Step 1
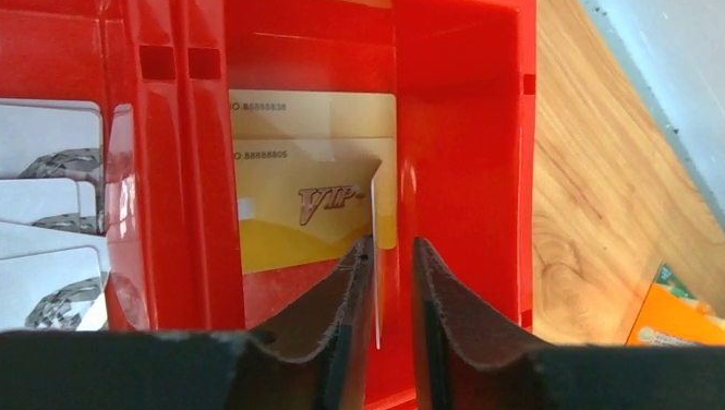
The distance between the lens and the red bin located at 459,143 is one hundred ninety-two millimetres.
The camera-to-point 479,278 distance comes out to one hundred ninety millimetres.
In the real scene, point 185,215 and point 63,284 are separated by eighty millimetres, point to point.
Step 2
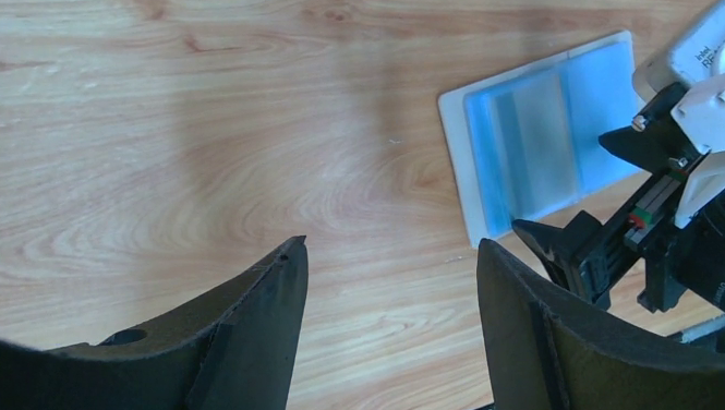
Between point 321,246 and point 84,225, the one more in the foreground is point 84,225.
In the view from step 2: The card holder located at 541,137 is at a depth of two hundred ninety-nine millimetres.
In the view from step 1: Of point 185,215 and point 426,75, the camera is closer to point 185,215.
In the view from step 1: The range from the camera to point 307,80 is two hundred one millimetres.
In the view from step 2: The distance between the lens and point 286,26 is two hundred forty-one millimetres.
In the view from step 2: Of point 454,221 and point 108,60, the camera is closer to point 108,60.
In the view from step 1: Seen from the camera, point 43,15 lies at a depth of one hundred fifty-five millimetres.
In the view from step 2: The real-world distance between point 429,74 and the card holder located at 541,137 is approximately eighty-eight millimetres.
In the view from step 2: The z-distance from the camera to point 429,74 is two hundred seventy-three millimetres.
